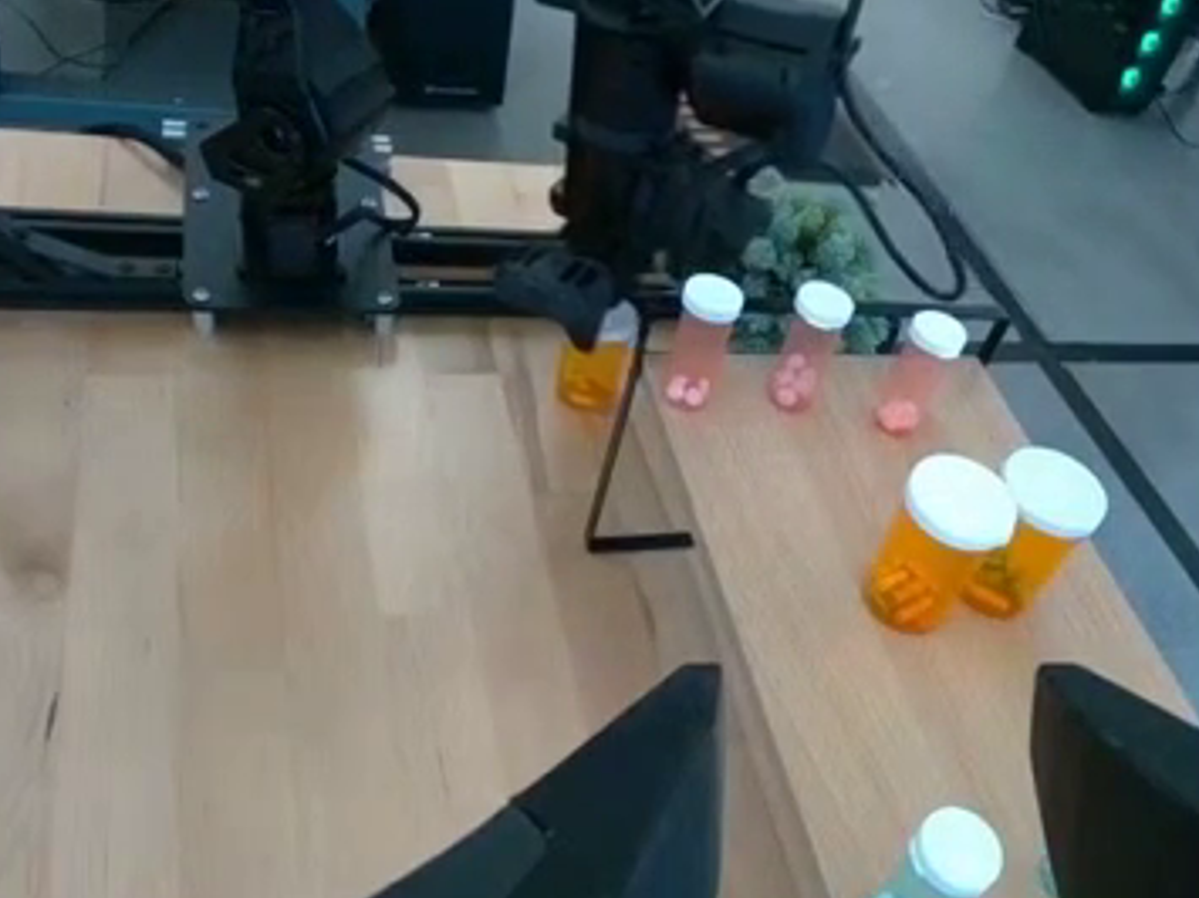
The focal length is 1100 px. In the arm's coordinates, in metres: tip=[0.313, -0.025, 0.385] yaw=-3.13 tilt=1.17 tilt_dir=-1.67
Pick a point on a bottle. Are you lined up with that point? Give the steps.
Bottle: pixel (954, 852)
Spot straight below the gripper: below the image
Gap right in the image: about 0.097 m
Gap up in the image: about 0.103 m
Image right, in the arm's axes = (cos(yaw), sin(yaw)) = (cos(-3.13), sin(-3.13)) = (-1.000, -0.012)
Image up, in the arm's axes = (-sin(yaw), cos(yaw)) = (0.012, -1.000)
Move = gap right * image right + gap up * image up = 0.097 * (-1.000, -0.012) + 0.103 * (0.012, -1.000) = (-0.096, -0.104) m
Target = tip + move = (0.313, -0.025) + (-0.096, -0.104) = (0.217, -0.129) m
Length of the move = sqrt((-0.096)^2 + (-0.104)^2) = 0.142 m
Lined up (within 0.02 m)? 0.142 >= 0.02, so no
